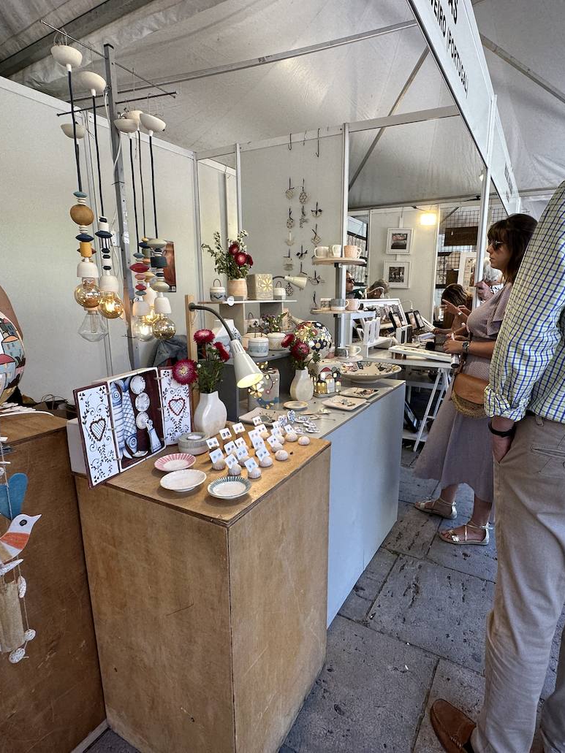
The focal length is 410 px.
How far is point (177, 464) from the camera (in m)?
1.116
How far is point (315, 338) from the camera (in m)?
1.937
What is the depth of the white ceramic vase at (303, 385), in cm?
187.1
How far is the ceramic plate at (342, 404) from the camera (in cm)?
181.8
